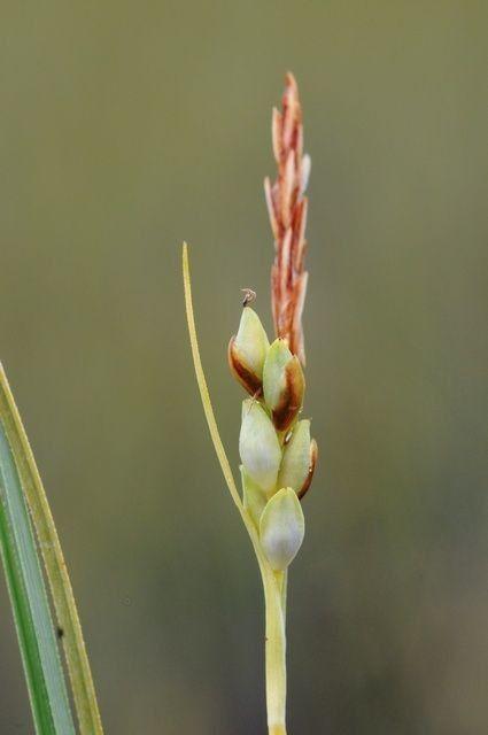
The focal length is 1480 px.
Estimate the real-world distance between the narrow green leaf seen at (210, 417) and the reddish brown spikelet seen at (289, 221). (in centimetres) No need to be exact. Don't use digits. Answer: one centimetre
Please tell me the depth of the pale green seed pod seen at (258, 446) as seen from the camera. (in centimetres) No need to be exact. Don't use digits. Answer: six centimetres
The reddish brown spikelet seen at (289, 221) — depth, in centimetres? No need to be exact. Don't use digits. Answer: five centimetres
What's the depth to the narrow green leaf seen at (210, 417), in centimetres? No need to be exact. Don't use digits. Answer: six centimetres
